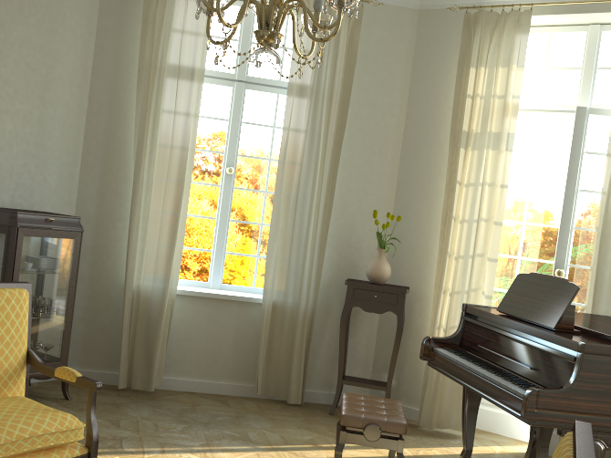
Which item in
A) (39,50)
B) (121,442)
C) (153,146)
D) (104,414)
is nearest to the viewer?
(121,442)

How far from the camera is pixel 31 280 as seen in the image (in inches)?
221

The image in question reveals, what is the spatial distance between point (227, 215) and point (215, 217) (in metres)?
0.11

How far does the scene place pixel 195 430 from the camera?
18.6 feet

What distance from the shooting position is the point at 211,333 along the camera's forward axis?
6.83m

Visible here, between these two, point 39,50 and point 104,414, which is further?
point 39,50

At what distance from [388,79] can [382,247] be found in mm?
1479

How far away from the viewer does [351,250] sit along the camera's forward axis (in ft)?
23.1

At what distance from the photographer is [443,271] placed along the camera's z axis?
669 centimetres

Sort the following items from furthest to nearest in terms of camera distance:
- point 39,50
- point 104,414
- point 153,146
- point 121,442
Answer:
point 153,146
point 39,50
point 104,414
point 121,442

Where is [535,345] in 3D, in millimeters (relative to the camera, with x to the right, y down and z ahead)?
(1240, 629, 4419)

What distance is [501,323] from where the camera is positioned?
4882 millimetres

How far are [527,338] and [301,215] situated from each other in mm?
2597

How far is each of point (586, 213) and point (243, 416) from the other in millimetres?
3068

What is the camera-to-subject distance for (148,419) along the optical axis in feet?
19.0

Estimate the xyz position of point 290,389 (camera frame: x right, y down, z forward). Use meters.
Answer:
(-0.13, 1.34, 6.76)

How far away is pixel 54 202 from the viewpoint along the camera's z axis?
6379 millimetres

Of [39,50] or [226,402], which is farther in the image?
[226,402]

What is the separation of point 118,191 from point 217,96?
4.05 feet

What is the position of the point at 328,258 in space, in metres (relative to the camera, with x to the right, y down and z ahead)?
(0.20, 0.26, 7.01)

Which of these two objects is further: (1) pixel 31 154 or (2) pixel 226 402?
(2) pixel 226 402

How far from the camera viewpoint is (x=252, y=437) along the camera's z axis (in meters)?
5.69

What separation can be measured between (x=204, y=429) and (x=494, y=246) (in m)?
2.64
